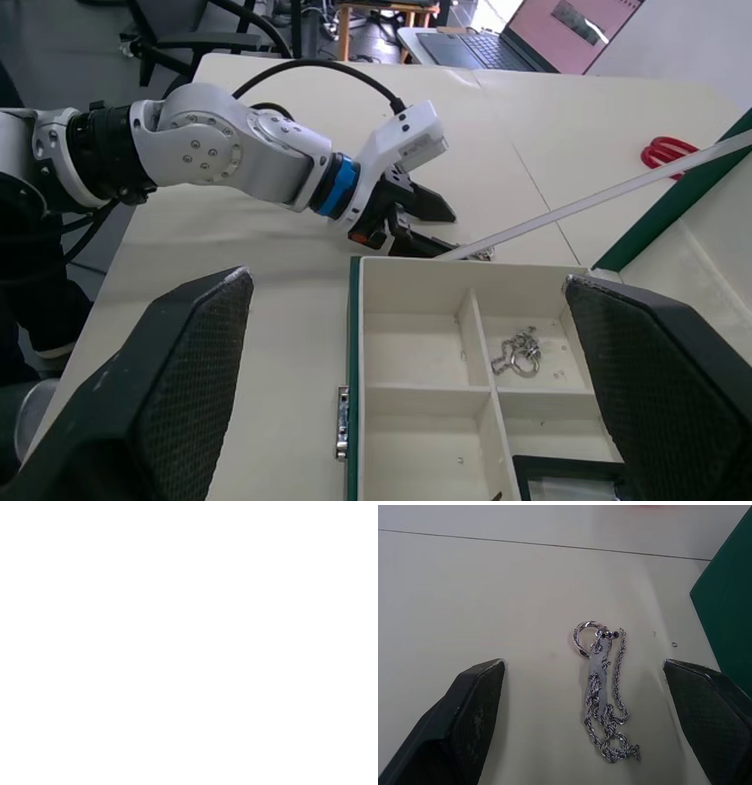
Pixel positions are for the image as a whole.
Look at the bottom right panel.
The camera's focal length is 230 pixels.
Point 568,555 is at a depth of 16.4 centimeters.
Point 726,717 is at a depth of 6.1 centimeters.
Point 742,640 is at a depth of 10.2 centimeters.
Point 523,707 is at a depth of 9.6 centimeters.
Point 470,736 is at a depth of 6.3 centimeters.
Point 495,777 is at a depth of 8.0 centimeters.
